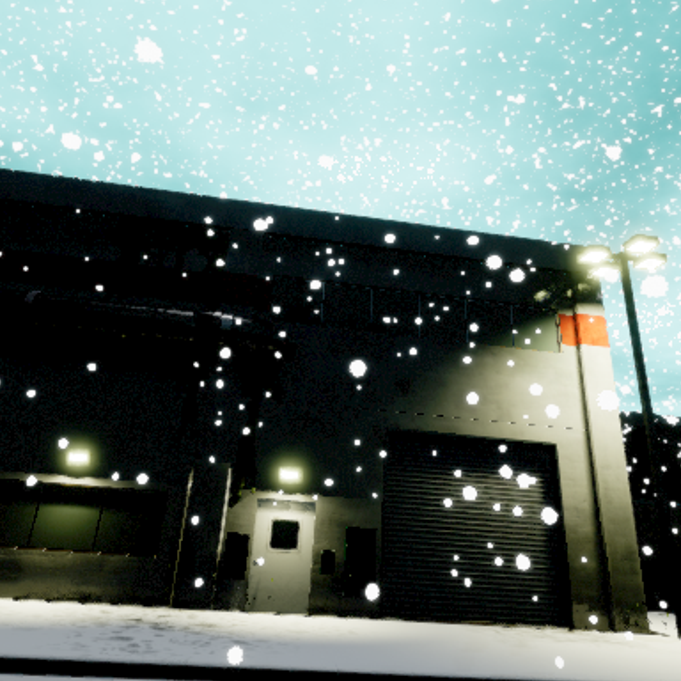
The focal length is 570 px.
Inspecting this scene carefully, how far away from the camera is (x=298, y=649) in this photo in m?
9.73

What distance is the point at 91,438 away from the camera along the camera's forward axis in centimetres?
1489

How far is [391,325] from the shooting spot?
56.4 ft

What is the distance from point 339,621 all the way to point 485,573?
463 cm

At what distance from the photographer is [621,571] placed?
15837mm

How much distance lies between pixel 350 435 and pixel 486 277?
6.70 metres

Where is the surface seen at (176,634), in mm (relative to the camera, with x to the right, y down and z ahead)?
(-2773, 4885, 10319)

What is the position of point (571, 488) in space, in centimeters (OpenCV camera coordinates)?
(646, 401, 1649)

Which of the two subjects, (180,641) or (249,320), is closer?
(180,641)

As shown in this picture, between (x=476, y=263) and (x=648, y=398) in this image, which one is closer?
(x=648, y=398)

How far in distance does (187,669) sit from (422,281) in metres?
12.2

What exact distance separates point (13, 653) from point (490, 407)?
12.5m

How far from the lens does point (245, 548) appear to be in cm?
1458

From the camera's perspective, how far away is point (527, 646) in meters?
11.7

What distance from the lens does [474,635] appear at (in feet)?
41.2

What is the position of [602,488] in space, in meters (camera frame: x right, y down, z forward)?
(7.26, 3.99, 16.41)

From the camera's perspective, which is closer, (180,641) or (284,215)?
(180,641)

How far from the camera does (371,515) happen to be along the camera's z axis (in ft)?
50.7

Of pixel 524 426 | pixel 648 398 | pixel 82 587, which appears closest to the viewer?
pixel 82 587

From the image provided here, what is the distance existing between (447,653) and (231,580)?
6.08m

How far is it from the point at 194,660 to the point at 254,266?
10650mm

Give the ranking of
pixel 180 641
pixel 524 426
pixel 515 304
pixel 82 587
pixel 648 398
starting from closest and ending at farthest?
pixel 180 641 → pixel 82 587 → pixel 648 398 → pixel 524 426 → pixel 515 304

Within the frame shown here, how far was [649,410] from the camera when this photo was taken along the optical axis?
1546cm
